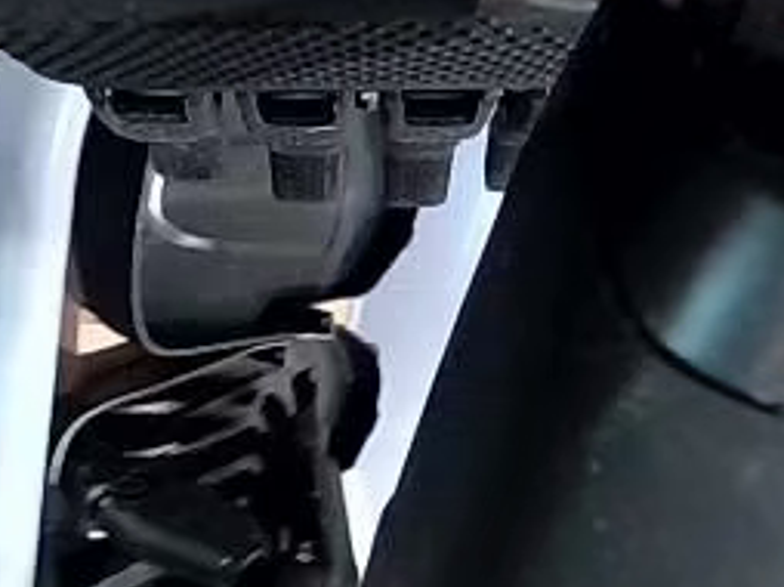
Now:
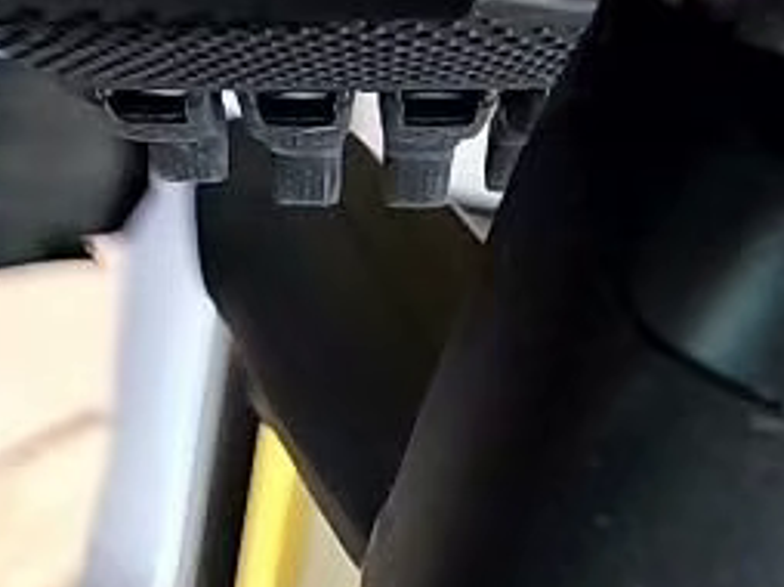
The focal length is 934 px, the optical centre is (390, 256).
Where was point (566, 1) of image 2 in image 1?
on the gripper
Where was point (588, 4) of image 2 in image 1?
on the gripper
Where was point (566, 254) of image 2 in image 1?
on the gripper
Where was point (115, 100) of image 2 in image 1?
on the gripper
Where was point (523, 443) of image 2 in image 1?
on the gripper
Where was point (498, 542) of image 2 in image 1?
on the gripper
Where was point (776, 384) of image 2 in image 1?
on the gripper
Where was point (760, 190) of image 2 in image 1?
on the gripper
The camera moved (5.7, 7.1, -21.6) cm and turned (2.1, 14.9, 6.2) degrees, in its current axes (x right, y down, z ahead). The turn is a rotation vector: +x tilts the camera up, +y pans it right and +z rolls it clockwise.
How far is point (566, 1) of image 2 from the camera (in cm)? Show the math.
In image 1: it moves with the camera, so can't triangulate
Depth ≈ 7.3 cm
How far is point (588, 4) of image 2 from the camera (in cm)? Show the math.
In image 1: it moves with the camera, so can't triangulate
Depth ≈ 7.5 cm
